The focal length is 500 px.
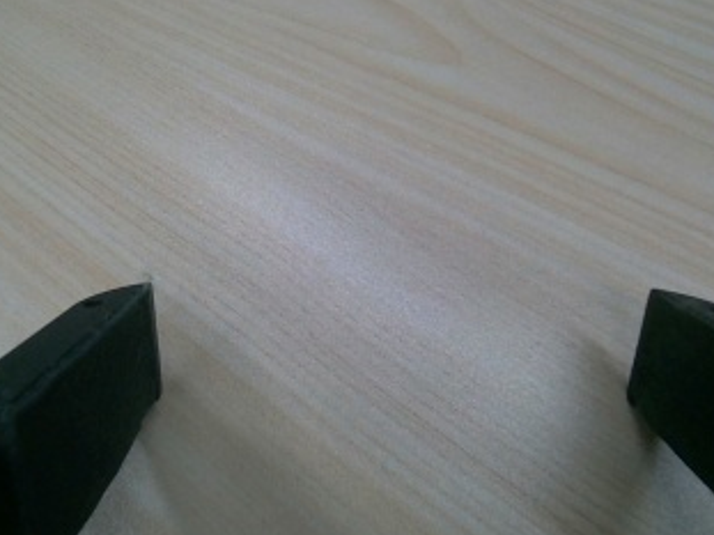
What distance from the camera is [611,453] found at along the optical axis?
9.4cm

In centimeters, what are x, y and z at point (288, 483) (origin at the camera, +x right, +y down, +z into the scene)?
(-1.3, 3.9, 9.1)

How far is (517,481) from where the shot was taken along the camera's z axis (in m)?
0.09

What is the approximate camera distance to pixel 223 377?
99mm

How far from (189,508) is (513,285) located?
0.08 m

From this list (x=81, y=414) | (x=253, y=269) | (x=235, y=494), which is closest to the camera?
(x=81, y=414)

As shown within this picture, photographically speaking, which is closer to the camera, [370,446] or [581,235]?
[370,446]

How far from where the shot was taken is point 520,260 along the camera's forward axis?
11.3 centimetres

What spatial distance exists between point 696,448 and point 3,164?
0.16 meters

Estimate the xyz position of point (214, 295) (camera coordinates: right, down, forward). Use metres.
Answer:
(-0.031, 0.006, 0.107)

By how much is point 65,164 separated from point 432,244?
9.3 centimetres

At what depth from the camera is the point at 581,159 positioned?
126 millimetres

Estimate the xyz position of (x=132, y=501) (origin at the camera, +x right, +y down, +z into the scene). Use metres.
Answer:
(-0.041, 0.042, 0.088)

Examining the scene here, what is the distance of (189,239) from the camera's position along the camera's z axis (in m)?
0.11

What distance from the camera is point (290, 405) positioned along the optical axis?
97 mm

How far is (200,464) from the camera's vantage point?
9.2cm

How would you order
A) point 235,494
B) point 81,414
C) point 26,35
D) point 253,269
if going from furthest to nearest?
1. point 26,35
2. point 253,269
3. point 235,494
4. point 81,414

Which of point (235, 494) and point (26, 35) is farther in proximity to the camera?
point (26, 35)

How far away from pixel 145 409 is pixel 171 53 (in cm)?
10.4

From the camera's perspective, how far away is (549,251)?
11.4cm

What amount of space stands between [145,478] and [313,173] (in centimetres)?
7.5

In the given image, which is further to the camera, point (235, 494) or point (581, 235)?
point (581, 235)

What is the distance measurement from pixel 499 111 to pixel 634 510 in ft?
0.32
